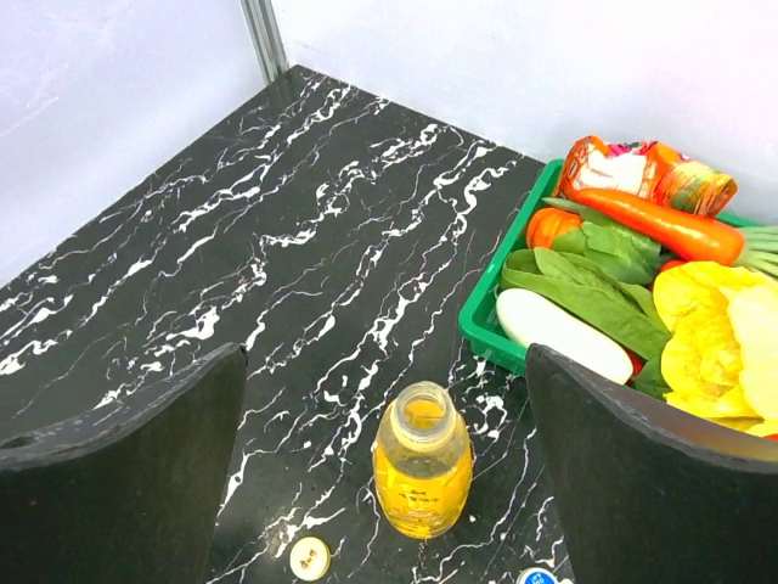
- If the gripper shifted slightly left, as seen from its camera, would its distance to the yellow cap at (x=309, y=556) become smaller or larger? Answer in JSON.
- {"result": "smaller"}
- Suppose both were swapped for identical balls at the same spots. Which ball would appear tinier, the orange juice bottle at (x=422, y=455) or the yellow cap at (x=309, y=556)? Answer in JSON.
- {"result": "the yellow cap"}
